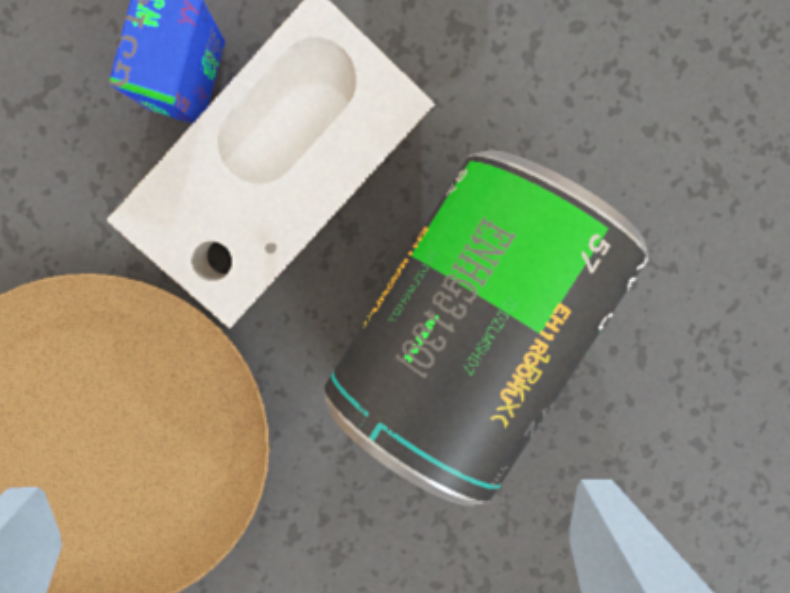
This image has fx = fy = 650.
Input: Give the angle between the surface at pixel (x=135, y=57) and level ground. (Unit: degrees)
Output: 0
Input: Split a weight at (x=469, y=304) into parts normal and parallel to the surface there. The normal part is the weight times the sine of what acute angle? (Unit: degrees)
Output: 64
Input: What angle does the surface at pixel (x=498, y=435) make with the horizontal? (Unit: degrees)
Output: 25
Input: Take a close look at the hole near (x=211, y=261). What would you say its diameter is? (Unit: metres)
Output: 0.015
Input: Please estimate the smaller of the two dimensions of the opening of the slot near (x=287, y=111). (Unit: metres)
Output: 0.029
